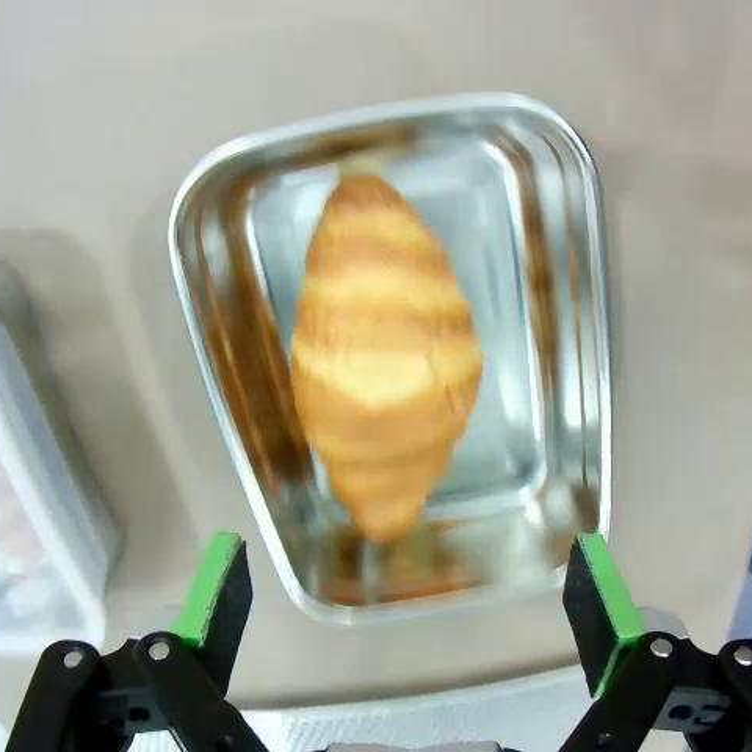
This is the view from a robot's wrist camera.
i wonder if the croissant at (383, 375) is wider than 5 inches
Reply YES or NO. NO
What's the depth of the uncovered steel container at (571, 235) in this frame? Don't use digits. seven inches
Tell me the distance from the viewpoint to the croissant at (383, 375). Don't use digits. seven inches
